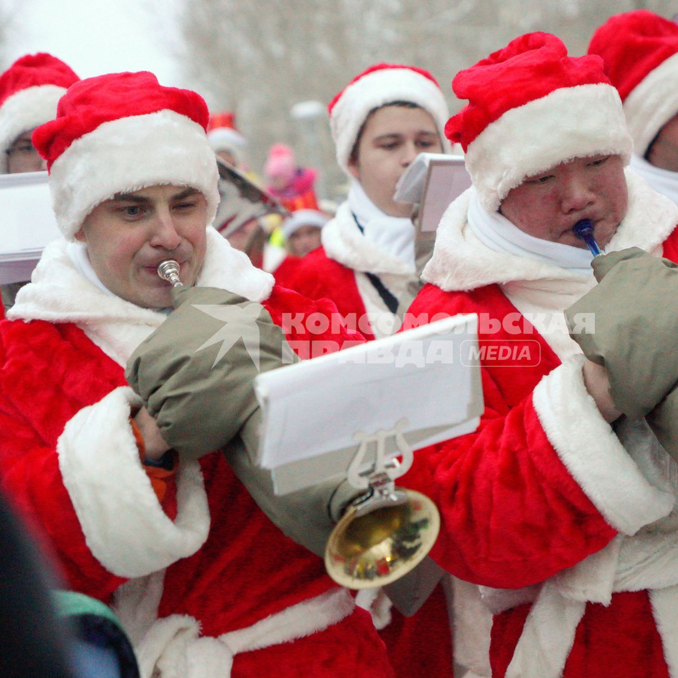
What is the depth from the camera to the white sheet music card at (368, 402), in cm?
283.6
